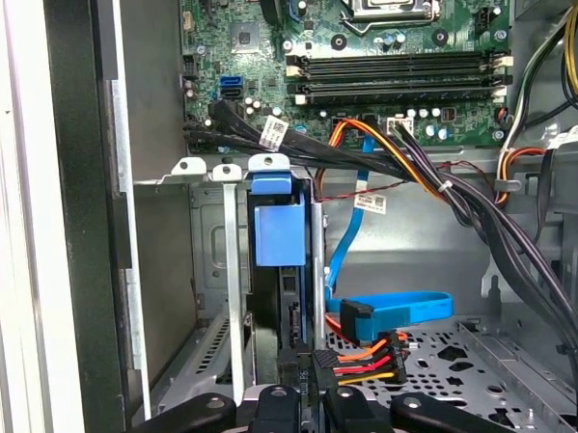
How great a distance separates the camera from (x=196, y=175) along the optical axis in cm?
16.6

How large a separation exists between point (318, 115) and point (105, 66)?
0.570ft

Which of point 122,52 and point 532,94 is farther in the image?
point 532,94

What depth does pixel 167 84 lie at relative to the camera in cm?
26.3

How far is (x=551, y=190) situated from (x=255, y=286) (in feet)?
0.644

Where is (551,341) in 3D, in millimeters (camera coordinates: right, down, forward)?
(173, 83, 253)

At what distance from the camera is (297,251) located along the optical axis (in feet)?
0.543

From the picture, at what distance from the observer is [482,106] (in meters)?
0.292

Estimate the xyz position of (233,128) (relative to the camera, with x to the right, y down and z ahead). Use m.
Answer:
(-0.036, -0.057, 0.247)

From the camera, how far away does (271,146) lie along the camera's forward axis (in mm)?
235

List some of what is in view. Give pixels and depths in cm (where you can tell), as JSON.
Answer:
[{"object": "metal drive cage", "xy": [209, 273], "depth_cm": 32.6}, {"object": "disk", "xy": [280, 236], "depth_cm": 16.5}, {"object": "orange-and-red power connector", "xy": [365, 359], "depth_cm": 17.3}, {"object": "blue data cable", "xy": [399, 306]}]

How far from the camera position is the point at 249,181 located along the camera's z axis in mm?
166

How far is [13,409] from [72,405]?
0.192 ft

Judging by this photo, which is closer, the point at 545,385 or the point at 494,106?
the point at 545,385

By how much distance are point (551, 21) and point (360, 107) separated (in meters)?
0.157

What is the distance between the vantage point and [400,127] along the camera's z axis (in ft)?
0.863

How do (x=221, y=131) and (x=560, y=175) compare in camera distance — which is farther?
(x=221, y=131)

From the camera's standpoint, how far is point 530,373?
0.247 metres
